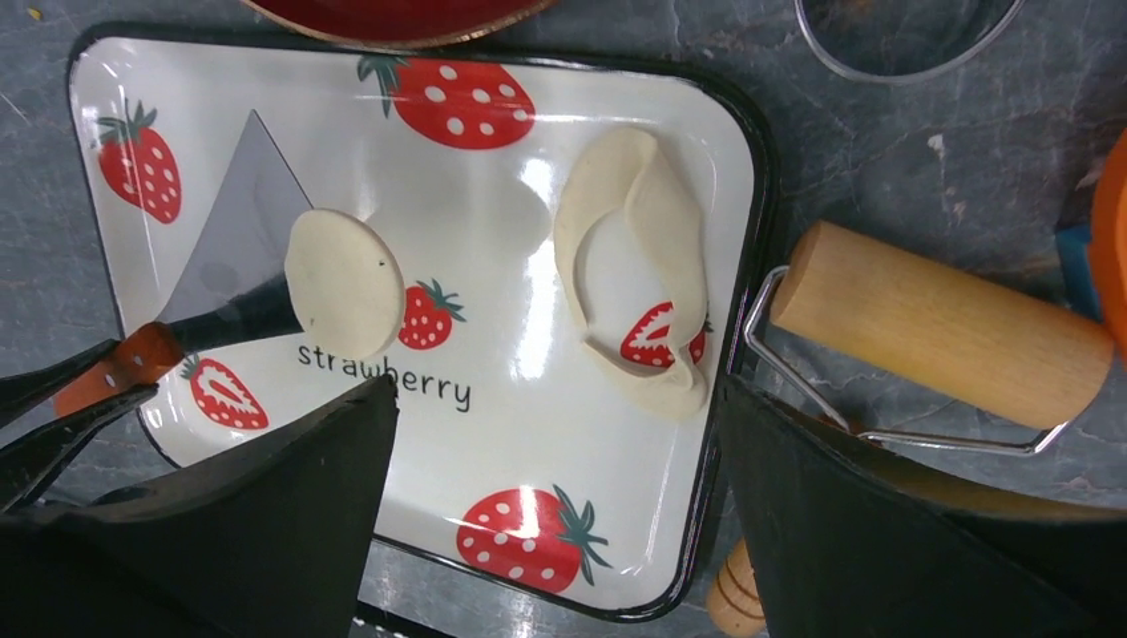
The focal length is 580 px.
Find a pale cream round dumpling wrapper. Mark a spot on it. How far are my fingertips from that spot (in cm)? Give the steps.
Where the fingertips would meet: pixel (556, 387), depth ≈ 14.9 cm
Pale cream round dumpling wrapper: pixel (342, 269), depth ≈ 20.0 cm
Forward = object depth - fingertip depth = 20.0 - 14.9 = 5.1 cm
Right of the fingertips ≈ -7.5 cm
Down from the fingertips ≈ -3.5 cm
Total distance = √(forward² + right² + down²) = √(5.1² + (-7.5)² + (-3.5)²) = 9.7 cm
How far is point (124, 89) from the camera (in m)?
0.30
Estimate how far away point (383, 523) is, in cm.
34.2
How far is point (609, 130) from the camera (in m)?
0.23
